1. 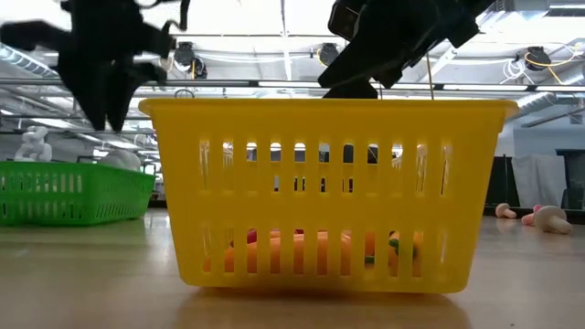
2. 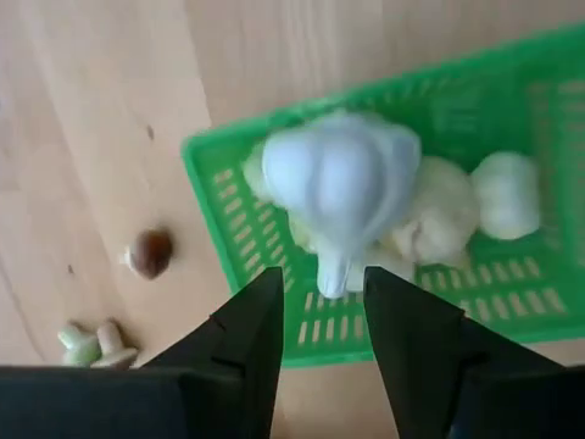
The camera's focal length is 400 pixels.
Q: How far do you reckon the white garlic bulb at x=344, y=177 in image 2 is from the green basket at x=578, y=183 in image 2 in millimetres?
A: 94
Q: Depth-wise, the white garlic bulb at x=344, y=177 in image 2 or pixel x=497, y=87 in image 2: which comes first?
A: white garlic bulb at x=344, y=177 in image 2
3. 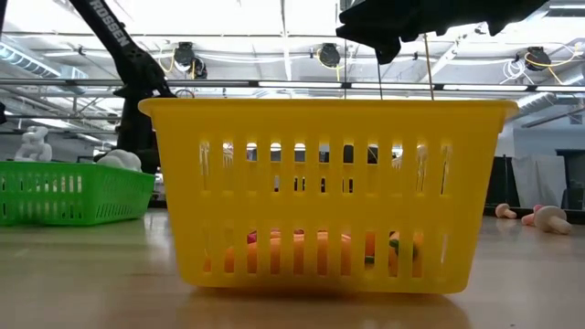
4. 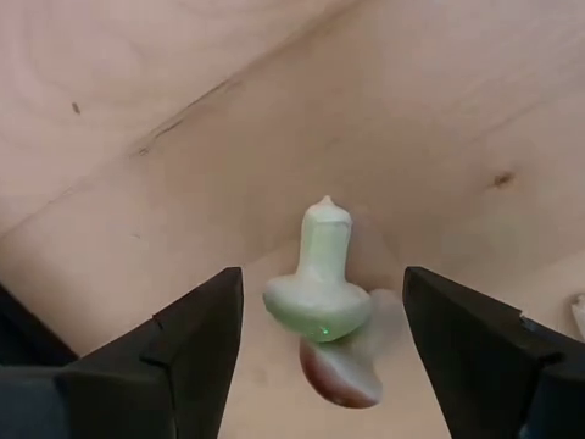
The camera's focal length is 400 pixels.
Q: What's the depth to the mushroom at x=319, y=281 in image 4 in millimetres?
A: 105
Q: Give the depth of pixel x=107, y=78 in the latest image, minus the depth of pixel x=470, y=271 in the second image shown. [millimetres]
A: -95
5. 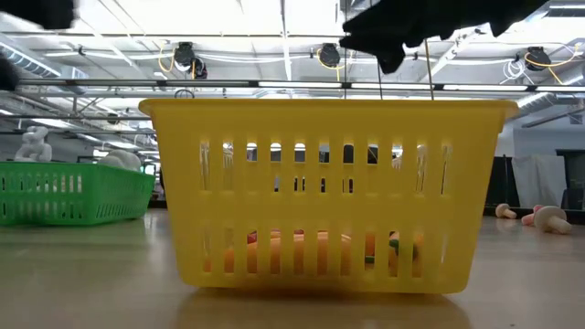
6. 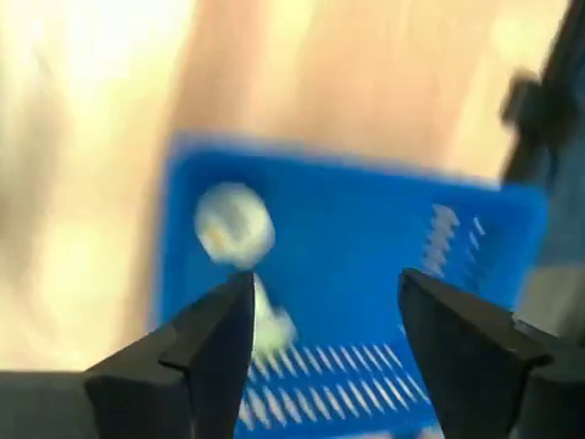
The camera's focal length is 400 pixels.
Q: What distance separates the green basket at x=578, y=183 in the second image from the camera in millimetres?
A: 149
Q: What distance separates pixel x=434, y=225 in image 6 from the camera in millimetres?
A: 209
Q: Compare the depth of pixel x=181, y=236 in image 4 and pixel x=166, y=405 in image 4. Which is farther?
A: pixel x=181, y=236 in image 4
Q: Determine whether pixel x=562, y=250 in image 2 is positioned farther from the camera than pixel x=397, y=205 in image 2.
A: Yes.
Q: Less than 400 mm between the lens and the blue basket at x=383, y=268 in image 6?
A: Yes.
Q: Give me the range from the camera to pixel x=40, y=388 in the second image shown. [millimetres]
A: 34
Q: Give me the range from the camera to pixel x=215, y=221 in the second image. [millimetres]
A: 167
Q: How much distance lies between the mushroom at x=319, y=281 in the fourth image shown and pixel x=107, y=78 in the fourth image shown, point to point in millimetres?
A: 76
